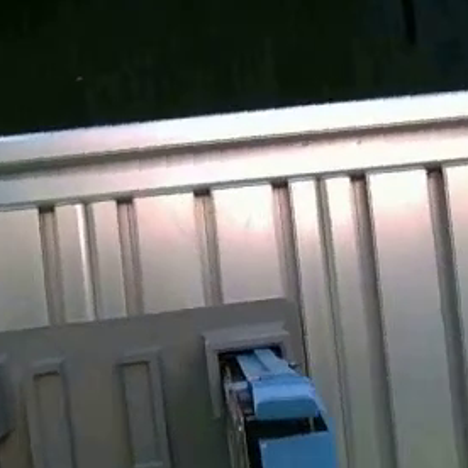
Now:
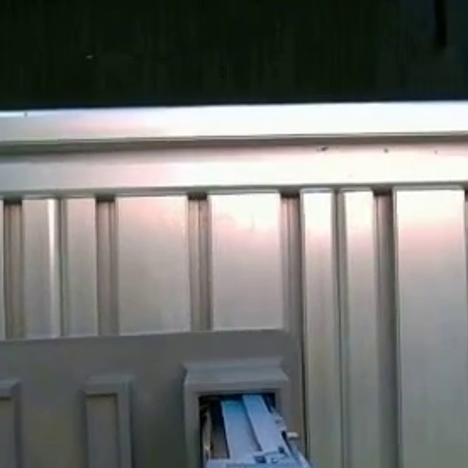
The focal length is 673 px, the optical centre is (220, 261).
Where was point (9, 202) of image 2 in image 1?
[43, 210]
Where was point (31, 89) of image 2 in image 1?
[26, 112]
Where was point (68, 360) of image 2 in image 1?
[104, 337]
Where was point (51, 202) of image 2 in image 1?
[79, 207]
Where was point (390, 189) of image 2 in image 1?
[363, 173]
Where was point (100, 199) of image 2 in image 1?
[120, 201]
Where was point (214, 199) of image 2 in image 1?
[216, 193]
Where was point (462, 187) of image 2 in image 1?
[423, 167]
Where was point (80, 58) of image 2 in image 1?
[71, 80]
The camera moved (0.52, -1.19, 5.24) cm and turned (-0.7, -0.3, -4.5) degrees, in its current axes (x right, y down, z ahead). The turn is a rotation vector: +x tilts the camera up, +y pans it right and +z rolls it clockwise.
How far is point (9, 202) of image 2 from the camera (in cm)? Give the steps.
Same point in image 1: (43, 210)
Lens distortion: small
Without the rotation = (43, 210) rotated by (0.7, 0.3, 4.5) degrees = (51, 188)
Disparity in x = 51 − 9 = 42 px
Pixels from centre = 51 − 220 = -169 px
Depth = (focal length × move right − pixels from centre × move ahead) ÷ disparity = (673 × 0.52 − (-169) × 5.24) ÷ 42 = (349.96 − (-885.56)) ÷ 42 = 1235.52 ÷ 42 = 29.4 cm
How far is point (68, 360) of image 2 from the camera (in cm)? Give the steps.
Same point in image 1: (104, 337)
Lens distortion: small
Without the rotation = (104, 337) rotated by (0.7, 0.3, 4.5) degrees = (102, 319)
Disparity in y = 319 − 360 = -41 px
Pixels from centre = 319 − 261 = 58 px
Depth = (focal length × move down − pixels from centre × move ahead) ÷ disparity = (673 × (-1.19) − 58 × 5.24) ÷ (-41) = (-800.87 − 303.92) ÷ (-41) = -1104.79 ÷ (-41) = 26.9 cm
